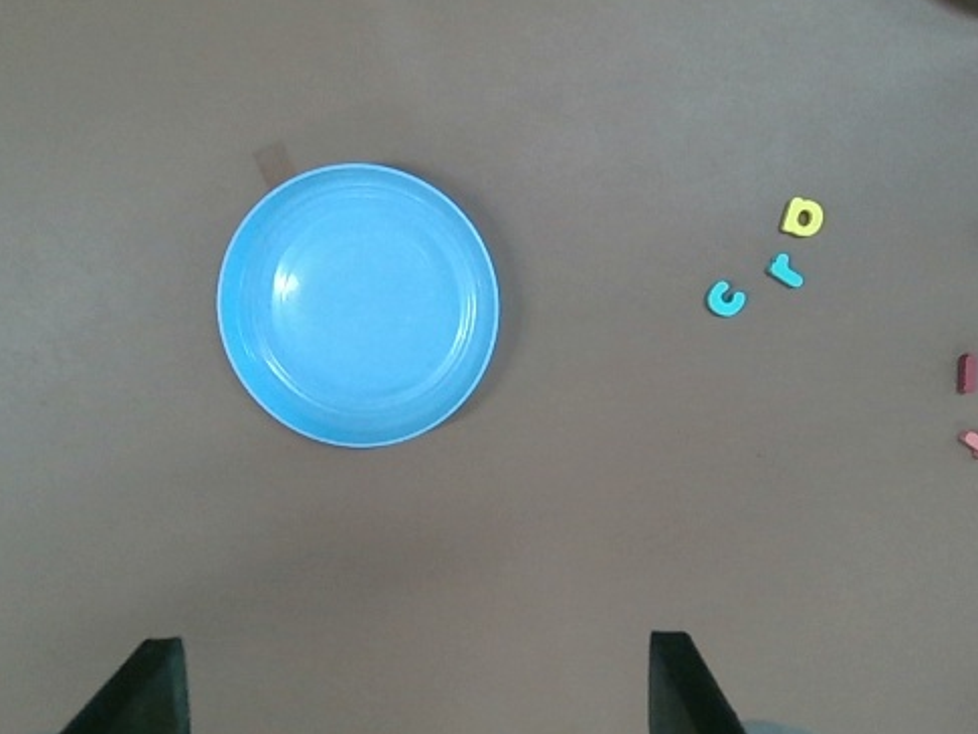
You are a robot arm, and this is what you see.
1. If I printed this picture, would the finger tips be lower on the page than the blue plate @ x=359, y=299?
yes
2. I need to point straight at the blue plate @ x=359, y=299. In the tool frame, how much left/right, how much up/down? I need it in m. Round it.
left 0.07 and up 0.07
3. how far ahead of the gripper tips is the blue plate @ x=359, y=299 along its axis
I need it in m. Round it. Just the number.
0.41
